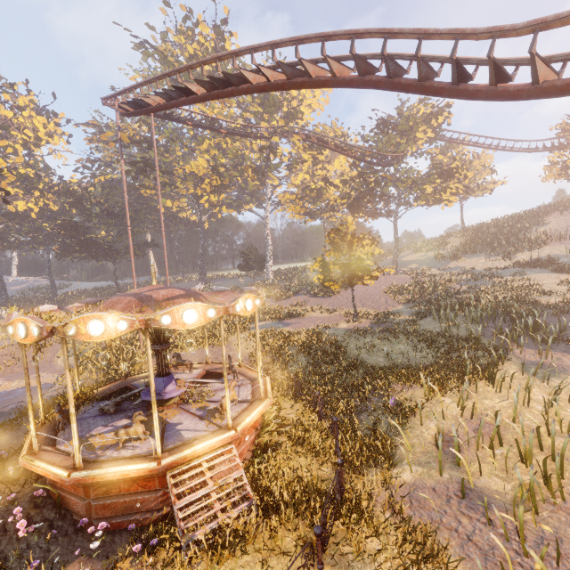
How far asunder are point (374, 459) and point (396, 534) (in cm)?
215

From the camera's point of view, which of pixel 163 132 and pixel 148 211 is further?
pixel 148 211

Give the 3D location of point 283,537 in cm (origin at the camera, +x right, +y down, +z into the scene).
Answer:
(-3, 565, 638)

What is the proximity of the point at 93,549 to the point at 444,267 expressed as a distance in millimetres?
35412

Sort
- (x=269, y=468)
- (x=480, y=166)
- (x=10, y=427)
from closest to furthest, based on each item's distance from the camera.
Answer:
(x=269, y=468) → (x=10, y=427) → (x=480, y=166)

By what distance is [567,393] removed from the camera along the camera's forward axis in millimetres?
10961

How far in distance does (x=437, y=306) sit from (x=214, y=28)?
47.4 meters

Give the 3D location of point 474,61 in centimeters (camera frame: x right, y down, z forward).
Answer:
(519, -612, 782)

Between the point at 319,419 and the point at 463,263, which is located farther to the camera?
the point at 463,263

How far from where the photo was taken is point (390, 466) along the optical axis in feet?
27.2

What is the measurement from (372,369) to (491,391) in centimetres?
485

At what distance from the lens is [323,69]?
9.80 m

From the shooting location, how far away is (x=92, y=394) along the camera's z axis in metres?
11.1

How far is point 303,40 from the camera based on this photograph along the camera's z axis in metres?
8.38

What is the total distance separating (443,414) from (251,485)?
6397 millimetres

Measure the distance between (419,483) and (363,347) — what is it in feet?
30.9

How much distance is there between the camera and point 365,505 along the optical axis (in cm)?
721

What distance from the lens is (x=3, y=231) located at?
157 ft

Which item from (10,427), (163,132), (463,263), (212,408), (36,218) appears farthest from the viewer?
(36,218)

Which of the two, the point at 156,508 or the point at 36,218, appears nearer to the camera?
the point at 156,508

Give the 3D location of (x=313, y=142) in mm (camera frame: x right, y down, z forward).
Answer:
(3520, -17274, 34656)

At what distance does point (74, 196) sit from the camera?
1804 inches

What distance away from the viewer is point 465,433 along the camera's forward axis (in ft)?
28.5
